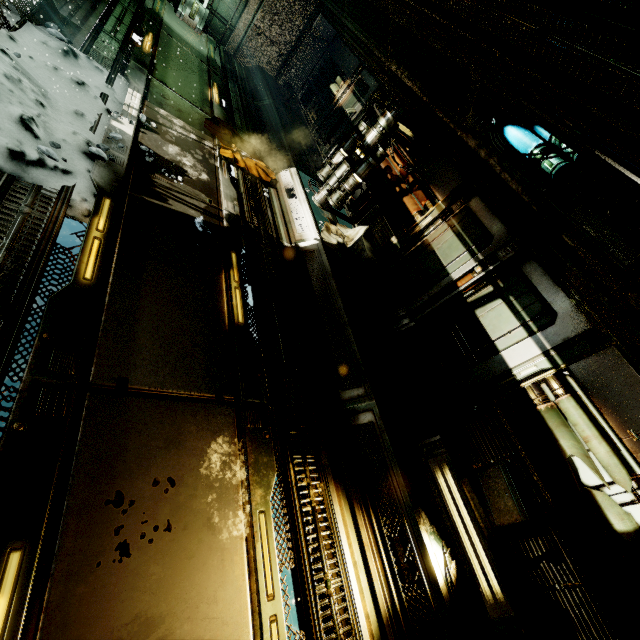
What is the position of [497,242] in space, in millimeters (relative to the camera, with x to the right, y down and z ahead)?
(3187, -1392, 5746)

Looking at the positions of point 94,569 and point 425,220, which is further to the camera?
point 425,220

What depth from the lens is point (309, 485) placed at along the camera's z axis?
3.54 meters

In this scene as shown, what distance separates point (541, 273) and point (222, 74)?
1121cm

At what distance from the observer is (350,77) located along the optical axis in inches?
428

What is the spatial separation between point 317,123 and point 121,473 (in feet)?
41.3

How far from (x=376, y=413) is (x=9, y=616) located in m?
3.72

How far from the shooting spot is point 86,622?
1.94 m

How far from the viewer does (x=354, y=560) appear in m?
3.41

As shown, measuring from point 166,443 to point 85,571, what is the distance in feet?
3.09

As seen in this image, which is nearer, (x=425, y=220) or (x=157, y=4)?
(x=425, y=220)

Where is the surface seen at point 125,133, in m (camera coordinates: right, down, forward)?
(-3.00, -2.88, 4.94)

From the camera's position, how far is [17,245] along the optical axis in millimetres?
2922

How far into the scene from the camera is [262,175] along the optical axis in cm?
741

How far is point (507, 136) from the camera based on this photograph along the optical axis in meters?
5.14

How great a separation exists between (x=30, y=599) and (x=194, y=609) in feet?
3.32

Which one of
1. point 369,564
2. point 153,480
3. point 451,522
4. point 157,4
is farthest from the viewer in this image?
point 157,4

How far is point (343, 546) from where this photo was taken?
11.2ft

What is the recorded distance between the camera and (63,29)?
5.53 metres

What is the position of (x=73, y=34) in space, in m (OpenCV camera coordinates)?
(-4.35, -5.04, 5.65)

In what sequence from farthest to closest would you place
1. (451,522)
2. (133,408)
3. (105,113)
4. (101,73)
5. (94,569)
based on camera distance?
(101,73), (105,113), (451,522), (133,408), (94,569)

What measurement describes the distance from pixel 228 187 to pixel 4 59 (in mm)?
3123
